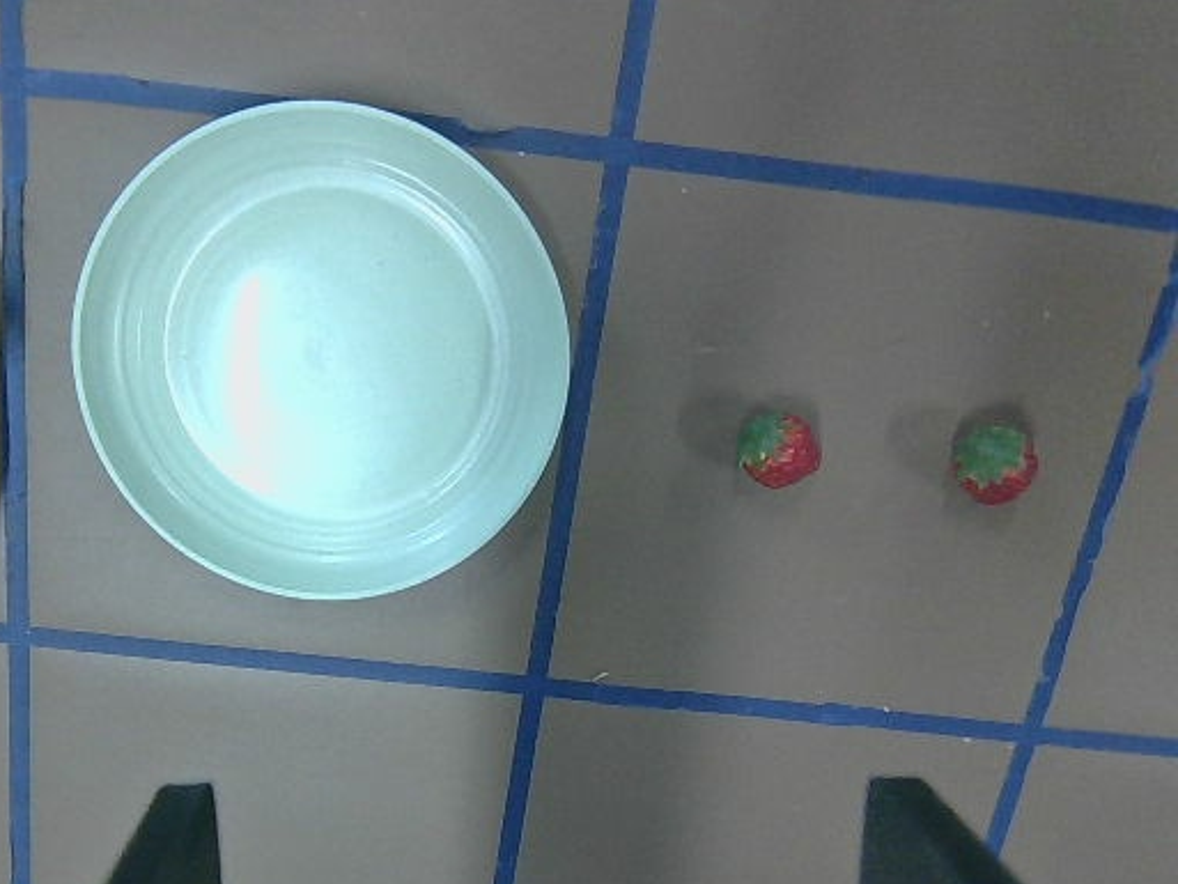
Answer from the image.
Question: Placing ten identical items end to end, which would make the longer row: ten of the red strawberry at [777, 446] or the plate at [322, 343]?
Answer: The plate.

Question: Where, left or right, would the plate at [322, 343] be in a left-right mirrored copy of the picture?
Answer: Right.

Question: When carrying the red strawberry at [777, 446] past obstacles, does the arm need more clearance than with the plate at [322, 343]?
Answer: No.

